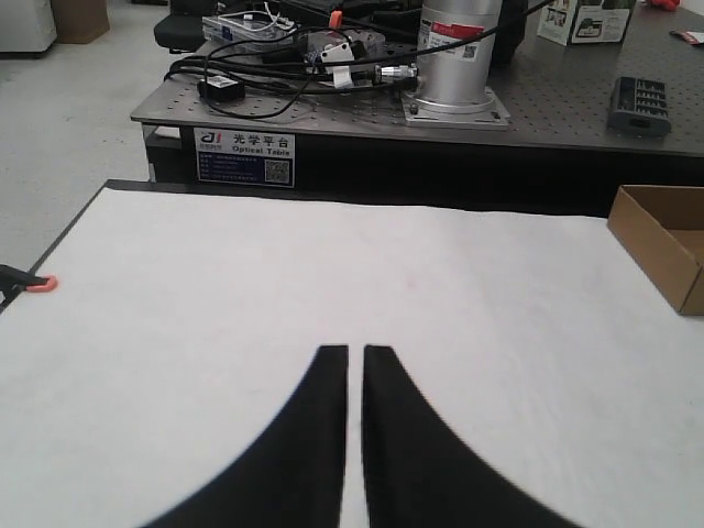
The camera is separated from the spot at pixel <132, 344> by 15.4in.
The 3D distance between the spot at pixel <557, 388> and the spot at pixel <208, 76> comes to 21.8in.
In this image, the depth of the spot at pixel <413, 161> is roughly 24.9in.
Along the camera's viewing axis, the spot at pixel <496, 109> is 26.8in out.
Out of the spot at pixel <208, 76> and the spot at pixel <300, 362>, the one further from the camera is the spot at pixel <208, 76>.
Taking depth into account, the spot at pixel <132, 344> and the spot at pixel <300, 362> are 4.8in apart.
The spot at pixel <557, 388> has a depth from the camera of 15.1in.
Relative to the camera, the spot at pixel <477, 84> sits at a depth of 26.0in.
